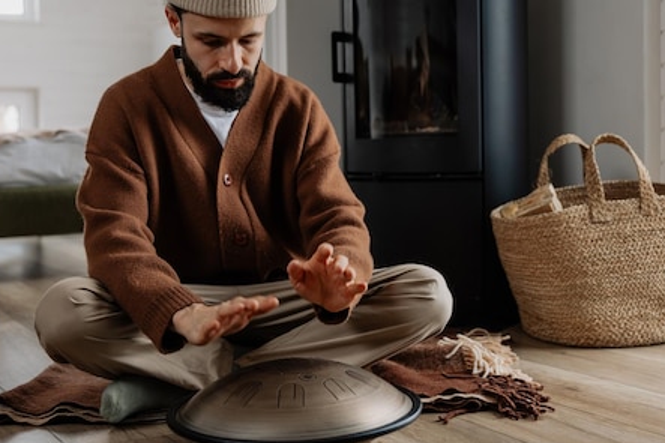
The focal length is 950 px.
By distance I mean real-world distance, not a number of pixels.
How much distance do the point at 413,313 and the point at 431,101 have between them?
40.4 inches

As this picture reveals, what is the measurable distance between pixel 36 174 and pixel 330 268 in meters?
3.10

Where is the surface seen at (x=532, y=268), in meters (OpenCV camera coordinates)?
(0.51, 0.12, 2.40)

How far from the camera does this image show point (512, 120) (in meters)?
2.68

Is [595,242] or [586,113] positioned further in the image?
[586,113]

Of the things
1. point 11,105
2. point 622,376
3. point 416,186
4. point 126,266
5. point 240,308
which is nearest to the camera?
point 240,308

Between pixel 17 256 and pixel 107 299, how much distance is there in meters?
3.23

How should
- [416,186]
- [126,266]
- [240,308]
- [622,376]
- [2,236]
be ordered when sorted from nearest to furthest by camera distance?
[240,308]
[126,266]
[622,376]
[416,186]
[2,236]

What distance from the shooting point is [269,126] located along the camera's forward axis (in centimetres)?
182

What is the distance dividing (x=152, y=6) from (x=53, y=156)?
3627mm

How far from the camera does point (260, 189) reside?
182cm

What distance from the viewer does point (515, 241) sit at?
2421 mm

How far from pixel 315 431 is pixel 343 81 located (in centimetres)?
168

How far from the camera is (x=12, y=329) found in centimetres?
279

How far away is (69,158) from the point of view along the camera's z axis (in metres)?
4.28

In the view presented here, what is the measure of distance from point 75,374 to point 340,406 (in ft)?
3.01

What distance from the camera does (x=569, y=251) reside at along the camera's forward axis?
232 cm

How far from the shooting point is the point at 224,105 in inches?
68.8

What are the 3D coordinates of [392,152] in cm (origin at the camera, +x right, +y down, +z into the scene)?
(17, -20, 273)

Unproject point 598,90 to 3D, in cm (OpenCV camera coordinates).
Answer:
(78, -38, 277)

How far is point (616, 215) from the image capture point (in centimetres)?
232

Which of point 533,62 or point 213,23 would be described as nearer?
point 213,23

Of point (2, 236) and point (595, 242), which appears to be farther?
point (2, 236)
